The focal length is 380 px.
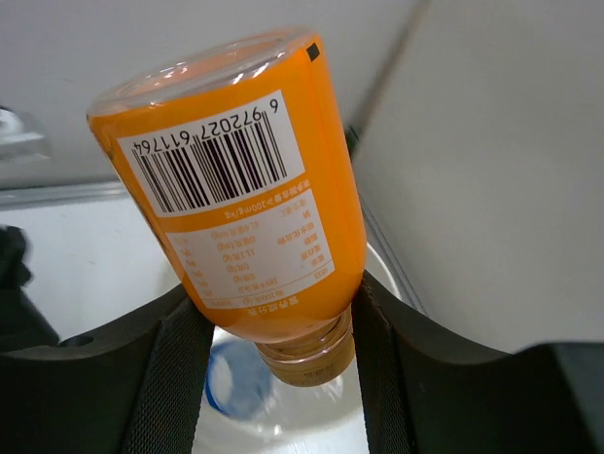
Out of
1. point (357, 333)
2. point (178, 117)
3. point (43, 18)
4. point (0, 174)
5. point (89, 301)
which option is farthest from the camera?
point (0, 174)

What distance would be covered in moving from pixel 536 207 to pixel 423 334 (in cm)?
42.9

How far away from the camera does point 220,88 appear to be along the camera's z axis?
0.07 m

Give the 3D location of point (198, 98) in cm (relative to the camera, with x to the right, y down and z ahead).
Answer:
(-1.9, -2.4, 7.1)

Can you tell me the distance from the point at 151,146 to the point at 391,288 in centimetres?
27.7

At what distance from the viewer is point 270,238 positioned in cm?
8.8

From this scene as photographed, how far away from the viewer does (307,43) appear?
0.09 meters

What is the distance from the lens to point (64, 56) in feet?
1.51

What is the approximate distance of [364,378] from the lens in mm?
112

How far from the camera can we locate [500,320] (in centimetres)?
49.6

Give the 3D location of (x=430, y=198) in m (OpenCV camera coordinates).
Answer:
(0.197, -0.044, 0.584)

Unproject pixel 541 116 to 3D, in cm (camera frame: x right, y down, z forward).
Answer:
(26.2, -12.1, 41.5)

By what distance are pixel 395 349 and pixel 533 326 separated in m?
0.47

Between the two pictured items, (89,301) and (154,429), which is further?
(89,301)

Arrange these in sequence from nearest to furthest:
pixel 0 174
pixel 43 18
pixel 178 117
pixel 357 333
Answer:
pixel 178 117 < pixel 357 333 < pixel 43 18 < pixel 0 174

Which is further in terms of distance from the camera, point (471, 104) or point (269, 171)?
point (471, 104)

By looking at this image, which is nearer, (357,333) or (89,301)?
(357,333)

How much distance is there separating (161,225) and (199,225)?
0.035 feet

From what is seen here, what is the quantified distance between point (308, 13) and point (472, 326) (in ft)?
1.62

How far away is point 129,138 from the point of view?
76 mm

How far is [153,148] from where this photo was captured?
7.5 centimetres

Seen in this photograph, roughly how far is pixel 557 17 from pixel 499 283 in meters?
0.31

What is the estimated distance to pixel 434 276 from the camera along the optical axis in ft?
1.96
